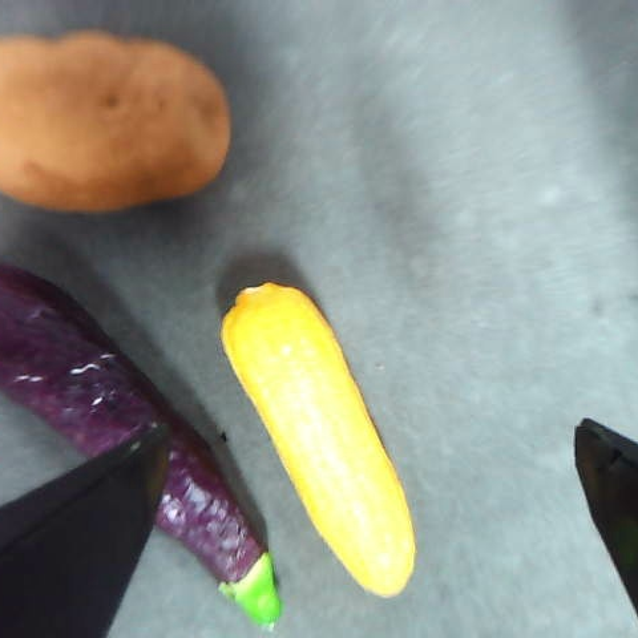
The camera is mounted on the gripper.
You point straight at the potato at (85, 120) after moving ninety-seven millimetres left and sixty-three millimetres up.
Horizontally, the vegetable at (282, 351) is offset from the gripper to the left.
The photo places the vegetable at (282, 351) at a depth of two hundred twenty-seven millimetres.
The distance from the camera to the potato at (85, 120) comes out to two hundred five millimetres.
